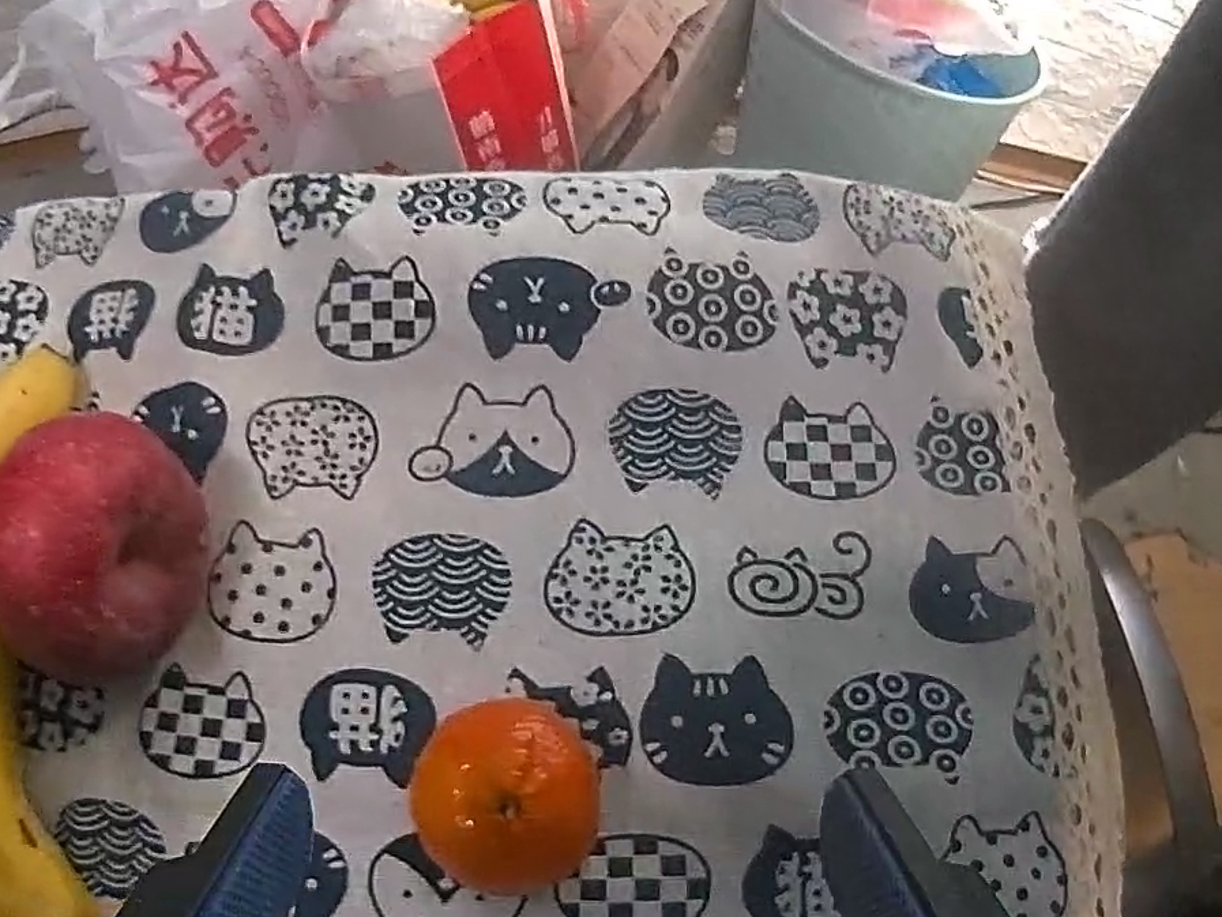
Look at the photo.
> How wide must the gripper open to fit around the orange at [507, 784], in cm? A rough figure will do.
~5cm
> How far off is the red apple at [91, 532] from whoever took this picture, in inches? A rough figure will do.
~7in
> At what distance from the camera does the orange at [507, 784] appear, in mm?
~183mm
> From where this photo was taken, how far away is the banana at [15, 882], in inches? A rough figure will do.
~7in
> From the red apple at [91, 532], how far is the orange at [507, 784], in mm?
~119mm
